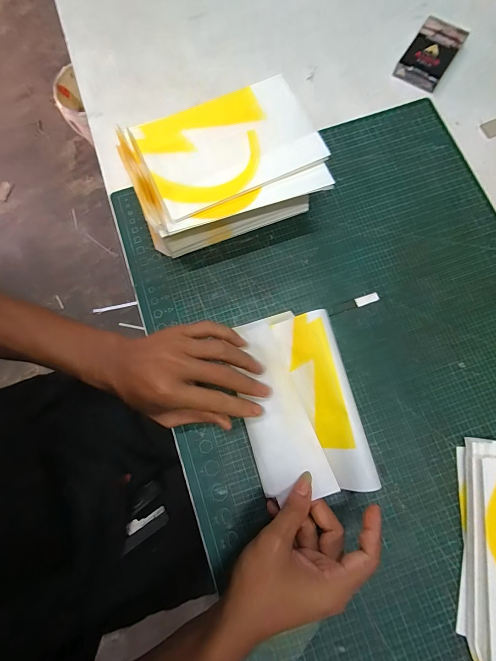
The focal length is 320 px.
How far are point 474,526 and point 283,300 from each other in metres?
0.295

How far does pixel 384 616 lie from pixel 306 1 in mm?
786

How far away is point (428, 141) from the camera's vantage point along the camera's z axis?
42.5 cm

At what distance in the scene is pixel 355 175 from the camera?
1.366 ft

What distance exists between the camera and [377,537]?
10.71 inches

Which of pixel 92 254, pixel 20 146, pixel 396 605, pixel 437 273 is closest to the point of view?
pixel 396 605

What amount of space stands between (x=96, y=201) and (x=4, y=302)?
1069 millimetres

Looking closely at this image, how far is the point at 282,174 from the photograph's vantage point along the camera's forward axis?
0.333m

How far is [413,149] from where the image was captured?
0.422 metres

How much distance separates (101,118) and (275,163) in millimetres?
307

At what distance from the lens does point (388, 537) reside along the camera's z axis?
12.75 inches

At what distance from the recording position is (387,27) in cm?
46.6

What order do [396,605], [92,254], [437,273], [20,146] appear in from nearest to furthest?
[396,605], [437,273], [92,254], [20,146]

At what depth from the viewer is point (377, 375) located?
362 mm

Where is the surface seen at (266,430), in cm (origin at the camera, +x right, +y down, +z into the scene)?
(1.8, 9.9, 31.8)

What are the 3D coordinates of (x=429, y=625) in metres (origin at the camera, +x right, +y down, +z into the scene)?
(0.174, 0.283, 0.307)

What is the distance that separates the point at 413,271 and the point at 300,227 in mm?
147

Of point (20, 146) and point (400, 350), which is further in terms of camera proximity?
point (20, 146)

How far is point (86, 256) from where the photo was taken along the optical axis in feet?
3.941

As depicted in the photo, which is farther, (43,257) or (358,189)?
(43,257)

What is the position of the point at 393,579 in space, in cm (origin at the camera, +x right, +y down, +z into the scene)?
(14.3, 24.6, 31.6)

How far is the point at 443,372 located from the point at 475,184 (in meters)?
0.249

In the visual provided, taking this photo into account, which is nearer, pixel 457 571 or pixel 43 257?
pixel 457 571
